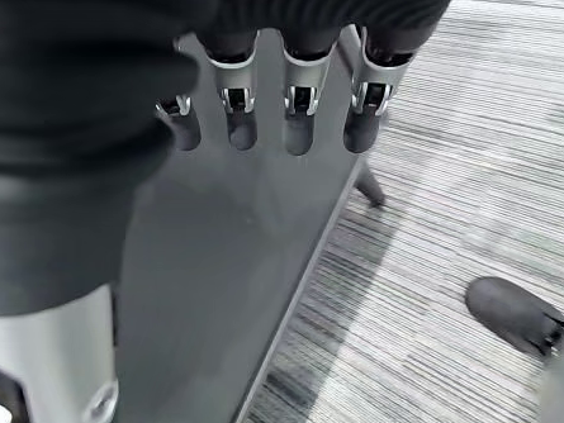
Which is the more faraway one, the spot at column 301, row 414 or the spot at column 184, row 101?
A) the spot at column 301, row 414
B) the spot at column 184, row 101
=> A) the spot at column 301, row 414
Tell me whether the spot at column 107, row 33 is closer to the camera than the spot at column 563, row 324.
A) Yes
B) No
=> A) Yes
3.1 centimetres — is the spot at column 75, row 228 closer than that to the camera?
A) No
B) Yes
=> A) No
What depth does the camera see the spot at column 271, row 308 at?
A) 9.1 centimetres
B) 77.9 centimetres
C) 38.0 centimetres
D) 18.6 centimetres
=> C) 38.0 centimetres
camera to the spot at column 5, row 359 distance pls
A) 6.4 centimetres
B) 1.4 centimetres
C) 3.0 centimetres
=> A) 6.4 centimetres
